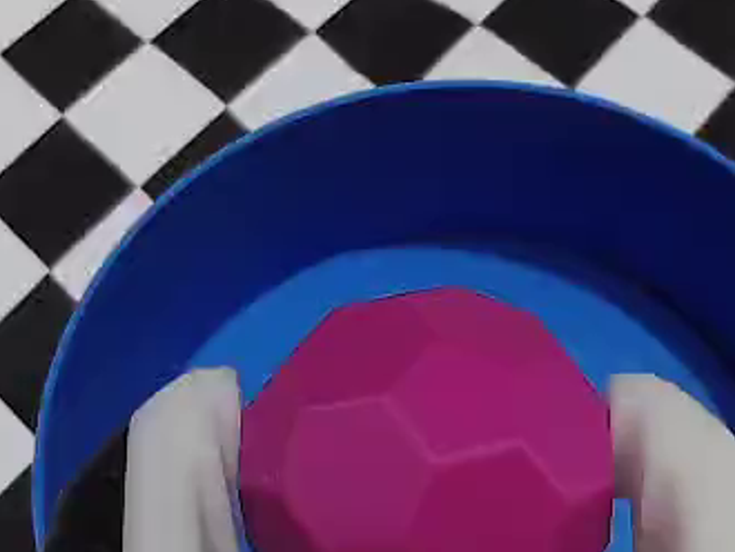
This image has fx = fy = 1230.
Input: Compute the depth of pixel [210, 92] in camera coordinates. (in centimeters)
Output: 19.8 cm
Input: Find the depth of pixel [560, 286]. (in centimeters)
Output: 17.8 cm
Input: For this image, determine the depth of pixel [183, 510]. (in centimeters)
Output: 10.2 cm
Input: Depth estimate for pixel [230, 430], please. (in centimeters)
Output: 12.2 cm
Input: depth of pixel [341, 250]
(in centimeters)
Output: 18.1 cm
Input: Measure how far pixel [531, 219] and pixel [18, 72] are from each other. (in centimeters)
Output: 9.3 cm
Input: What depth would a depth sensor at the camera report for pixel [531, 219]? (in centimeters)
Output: 17.6 cm
